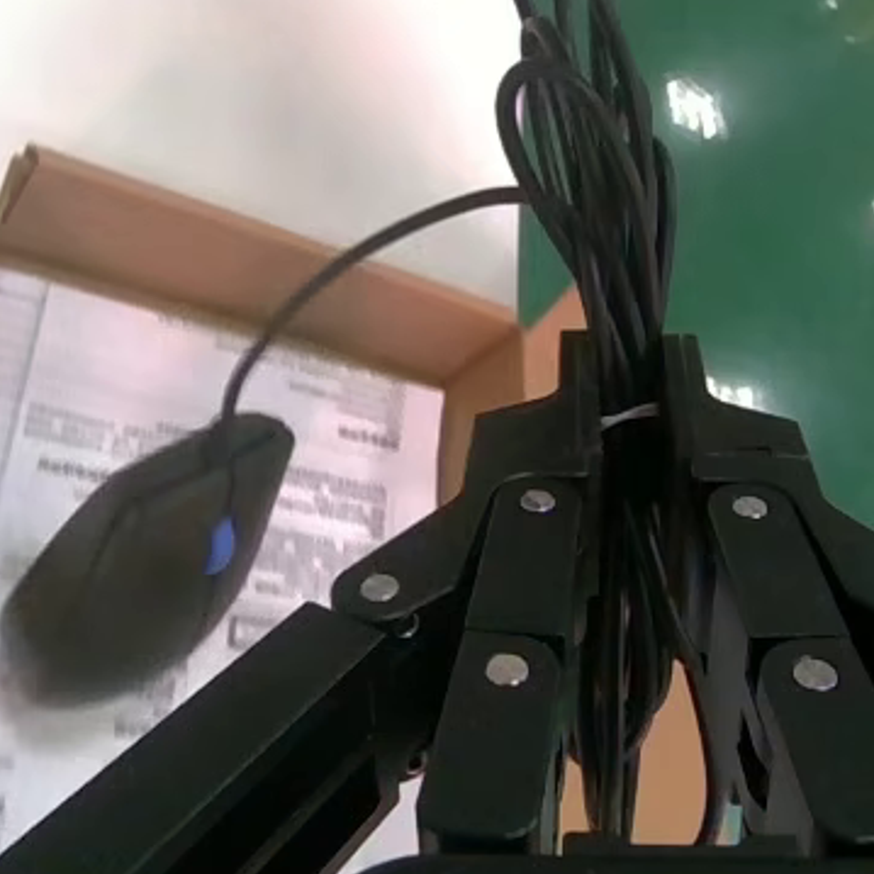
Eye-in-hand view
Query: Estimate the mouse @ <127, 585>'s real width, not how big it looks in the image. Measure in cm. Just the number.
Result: 5.0
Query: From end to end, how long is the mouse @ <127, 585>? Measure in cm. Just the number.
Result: 10.2
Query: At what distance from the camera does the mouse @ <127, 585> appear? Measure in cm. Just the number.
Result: 28.8
